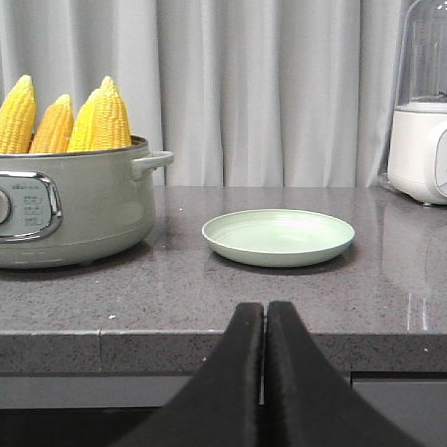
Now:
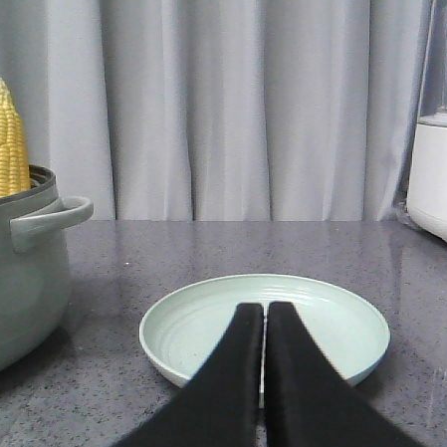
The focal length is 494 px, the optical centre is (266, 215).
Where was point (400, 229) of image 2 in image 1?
[383, 193]
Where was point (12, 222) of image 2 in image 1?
[132, 161]
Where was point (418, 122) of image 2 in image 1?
[395, 110]
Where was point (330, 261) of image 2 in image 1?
[325, 209]
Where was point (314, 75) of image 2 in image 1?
[317, 73]
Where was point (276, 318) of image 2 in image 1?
on the gripper
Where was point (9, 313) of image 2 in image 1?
[130, 214]
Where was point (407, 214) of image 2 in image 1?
[388, 181]
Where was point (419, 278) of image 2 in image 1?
[388, 218]
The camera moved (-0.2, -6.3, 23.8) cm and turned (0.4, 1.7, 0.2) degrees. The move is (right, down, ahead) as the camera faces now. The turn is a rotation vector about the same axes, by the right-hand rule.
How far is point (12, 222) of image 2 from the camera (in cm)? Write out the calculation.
Match in image 1: (132, 161)
Lens distortion: small
Corrected for the turn = (132, 161) rotated by (-0.4, -1.7, -0.2) degrees = (116, 165)
Disparity in x = 116 - 12 = 104 px
Pixels from centre = 116 - 266 = -150 px
Depth = (focal length · move right - pixels from centre · move ahead) / disparity = (494 · (-0.2) - (-150) · 23.8) / 104 = (-98.8 - (-3570)) / 104 = 3471.2 / 104 = 33.4 cm
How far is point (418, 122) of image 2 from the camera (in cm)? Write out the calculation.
Match in image 1: (395, 110)
Lens distortion: small
Corrected for the turn = (395, 110) rotated by (-0.4, -1.7, -0.2) degrees = (379, 114)
Disparity in x = 379 - 418 = -39 px
Pixels from centre = 379 - 266 = 113 px
Depth = (focal length · move right - pixels from centre · move ahead) / disparity = (494 · (-0.2) - 113 · 23.8) / (-39) = (-98.8 - 2689.4) / (-39) = -2788.2 / (-39) = 71.5 cm
